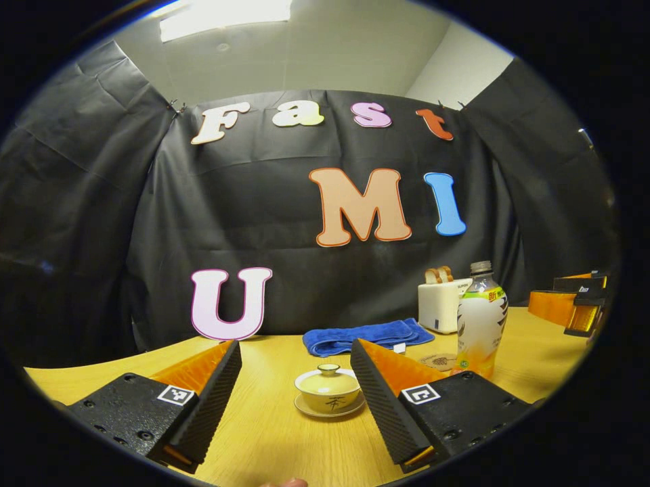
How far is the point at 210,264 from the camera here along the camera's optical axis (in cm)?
67.3

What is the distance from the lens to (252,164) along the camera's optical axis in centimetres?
74.3

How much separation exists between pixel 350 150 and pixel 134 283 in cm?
100.9

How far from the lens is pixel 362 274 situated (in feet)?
2.314

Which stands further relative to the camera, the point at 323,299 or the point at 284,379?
the point at 323,299

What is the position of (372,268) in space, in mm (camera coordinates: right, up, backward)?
(159, -92, -710)

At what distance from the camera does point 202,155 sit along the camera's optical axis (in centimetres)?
72.8

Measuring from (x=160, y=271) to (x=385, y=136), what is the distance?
108.1 centimetres

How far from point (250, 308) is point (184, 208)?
486 mm

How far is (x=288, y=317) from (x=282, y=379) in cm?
36.3

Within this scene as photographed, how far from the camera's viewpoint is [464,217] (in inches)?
30.73

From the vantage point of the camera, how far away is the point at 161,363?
29.7 centimetres

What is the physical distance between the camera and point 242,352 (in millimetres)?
469

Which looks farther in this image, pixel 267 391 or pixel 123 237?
pixel 123 237

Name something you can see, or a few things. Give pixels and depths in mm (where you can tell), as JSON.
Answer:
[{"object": "water bottle", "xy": [479, 320]}, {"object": "pale yellow lidded teacup", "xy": [330, 387], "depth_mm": 176}]

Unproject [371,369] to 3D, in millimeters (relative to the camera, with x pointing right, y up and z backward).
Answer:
(27, -74, -95)

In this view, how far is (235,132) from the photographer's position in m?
0.759

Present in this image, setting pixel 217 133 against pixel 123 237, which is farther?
pixel 217 133
